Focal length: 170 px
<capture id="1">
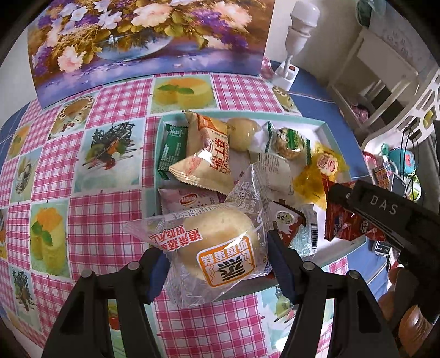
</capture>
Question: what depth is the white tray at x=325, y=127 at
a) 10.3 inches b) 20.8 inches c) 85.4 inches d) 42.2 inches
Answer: a

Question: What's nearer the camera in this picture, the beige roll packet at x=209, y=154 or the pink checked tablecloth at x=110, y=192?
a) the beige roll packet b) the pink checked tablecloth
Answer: a

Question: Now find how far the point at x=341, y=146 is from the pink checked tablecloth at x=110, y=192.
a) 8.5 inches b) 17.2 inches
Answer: b

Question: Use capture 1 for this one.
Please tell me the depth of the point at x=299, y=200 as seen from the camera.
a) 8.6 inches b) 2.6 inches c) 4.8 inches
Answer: a

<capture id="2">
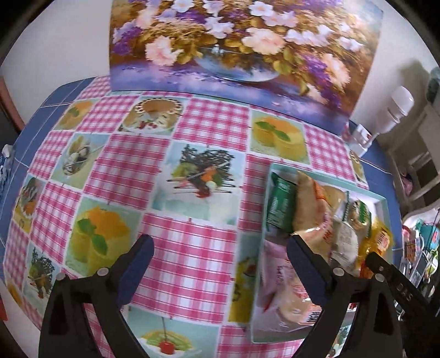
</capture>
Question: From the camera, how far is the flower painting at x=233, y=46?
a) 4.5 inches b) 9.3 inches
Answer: b

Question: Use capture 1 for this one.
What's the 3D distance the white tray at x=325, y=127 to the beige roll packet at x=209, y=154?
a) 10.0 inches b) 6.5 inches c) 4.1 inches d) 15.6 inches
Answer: a

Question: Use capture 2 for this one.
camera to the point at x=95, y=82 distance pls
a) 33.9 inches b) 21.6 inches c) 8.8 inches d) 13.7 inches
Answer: d

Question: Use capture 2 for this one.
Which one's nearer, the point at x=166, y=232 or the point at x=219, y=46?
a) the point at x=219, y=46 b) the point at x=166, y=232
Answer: b

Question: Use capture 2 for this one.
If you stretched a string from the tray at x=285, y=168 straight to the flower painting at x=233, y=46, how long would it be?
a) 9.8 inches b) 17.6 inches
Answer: a

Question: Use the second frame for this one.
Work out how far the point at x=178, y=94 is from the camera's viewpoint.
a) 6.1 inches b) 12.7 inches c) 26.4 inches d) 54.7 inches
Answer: b

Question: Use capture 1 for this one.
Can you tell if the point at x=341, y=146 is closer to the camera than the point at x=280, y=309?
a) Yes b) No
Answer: b

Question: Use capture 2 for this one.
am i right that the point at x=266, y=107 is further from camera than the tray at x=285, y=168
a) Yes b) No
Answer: a

